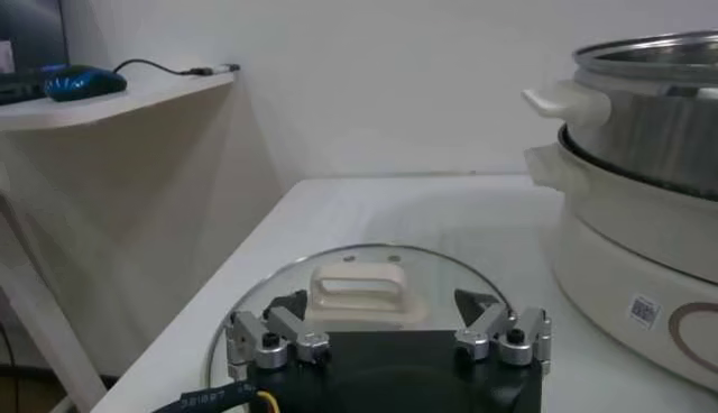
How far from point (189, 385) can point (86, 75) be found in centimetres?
39.3

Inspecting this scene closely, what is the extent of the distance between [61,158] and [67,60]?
0.842ft

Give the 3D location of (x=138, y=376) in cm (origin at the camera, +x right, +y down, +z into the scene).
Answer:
(-20.3, 15.0, 33.0)

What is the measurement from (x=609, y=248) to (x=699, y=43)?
25.6 cm

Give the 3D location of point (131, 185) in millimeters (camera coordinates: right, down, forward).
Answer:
(-515, -54, 817)

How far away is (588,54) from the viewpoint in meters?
0.341

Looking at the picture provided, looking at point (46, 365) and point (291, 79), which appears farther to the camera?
point (46, 365)

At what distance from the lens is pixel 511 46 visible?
1.857ft

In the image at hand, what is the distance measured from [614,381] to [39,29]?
97.8cm

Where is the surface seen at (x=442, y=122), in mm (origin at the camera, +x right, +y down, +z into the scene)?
(138, -150, 636)

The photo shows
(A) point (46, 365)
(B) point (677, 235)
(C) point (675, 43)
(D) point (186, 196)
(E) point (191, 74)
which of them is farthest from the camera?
(A) point (46, 365)

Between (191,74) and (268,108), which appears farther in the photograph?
(268,108)

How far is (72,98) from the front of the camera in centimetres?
44.4

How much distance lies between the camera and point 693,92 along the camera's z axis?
20.3 centimetres

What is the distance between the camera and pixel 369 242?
0.486 metres

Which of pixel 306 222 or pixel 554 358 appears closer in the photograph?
pixel 554 358

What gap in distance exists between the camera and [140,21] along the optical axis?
2.179 ft

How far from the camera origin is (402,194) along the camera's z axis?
0.611 m

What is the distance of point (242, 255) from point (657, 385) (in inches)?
17.53

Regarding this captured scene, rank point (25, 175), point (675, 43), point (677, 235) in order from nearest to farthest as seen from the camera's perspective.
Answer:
point (677, 235) < point (675, 43) < point (25, 175)

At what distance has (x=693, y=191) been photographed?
0.714 ft

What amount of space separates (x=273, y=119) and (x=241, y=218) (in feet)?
0.770

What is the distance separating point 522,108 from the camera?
1.969 feet
